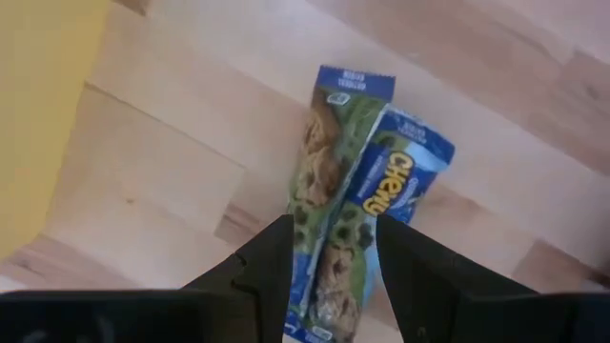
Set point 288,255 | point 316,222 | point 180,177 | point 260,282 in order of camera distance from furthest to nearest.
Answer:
point 180,177 → point 316,222 → point 288,255 → point 260,282

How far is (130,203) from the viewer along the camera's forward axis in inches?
6.96

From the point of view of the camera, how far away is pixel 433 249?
0.078 meters

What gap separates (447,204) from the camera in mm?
171

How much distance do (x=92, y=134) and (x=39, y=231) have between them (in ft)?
0.229

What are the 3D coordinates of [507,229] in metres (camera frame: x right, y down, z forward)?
(0.113, 0.031, 0.172)

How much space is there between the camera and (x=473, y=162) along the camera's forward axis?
0.543ft

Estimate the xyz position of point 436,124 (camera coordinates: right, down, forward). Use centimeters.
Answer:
(6.7, -2.6, 16.0)

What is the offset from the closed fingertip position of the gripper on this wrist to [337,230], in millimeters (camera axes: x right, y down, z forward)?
(5, 9, 43)

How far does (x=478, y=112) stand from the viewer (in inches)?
6.30

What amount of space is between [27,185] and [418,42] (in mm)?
230

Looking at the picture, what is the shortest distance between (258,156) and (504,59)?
0.134m

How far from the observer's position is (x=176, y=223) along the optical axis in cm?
17.8

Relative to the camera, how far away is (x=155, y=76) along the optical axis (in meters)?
0.161

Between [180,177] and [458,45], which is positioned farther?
[180,177]

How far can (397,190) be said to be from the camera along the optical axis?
0.460ft

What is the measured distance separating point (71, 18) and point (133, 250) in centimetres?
12.9

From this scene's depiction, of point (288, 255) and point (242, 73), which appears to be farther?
point (242, 73)

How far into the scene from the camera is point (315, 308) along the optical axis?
165 millimetres

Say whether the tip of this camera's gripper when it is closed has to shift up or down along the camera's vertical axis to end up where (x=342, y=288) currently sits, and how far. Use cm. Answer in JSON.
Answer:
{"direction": "down", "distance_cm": 4.1}

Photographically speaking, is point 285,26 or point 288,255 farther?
point 285,26

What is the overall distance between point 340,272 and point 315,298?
0.071ft

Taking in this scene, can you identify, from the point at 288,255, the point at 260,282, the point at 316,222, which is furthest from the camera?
the point at 316,222

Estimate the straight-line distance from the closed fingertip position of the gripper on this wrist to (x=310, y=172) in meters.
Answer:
0.043

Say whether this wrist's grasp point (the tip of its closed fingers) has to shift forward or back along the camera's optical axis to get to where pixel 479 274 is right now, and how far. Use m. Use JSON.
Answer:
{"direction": "back", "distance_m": 0.045}

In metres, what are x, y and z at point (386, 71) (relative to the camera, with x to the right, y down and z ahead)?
(0.041, -0.051, 0.155)

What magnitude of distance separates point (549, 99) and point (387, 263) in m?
0.135
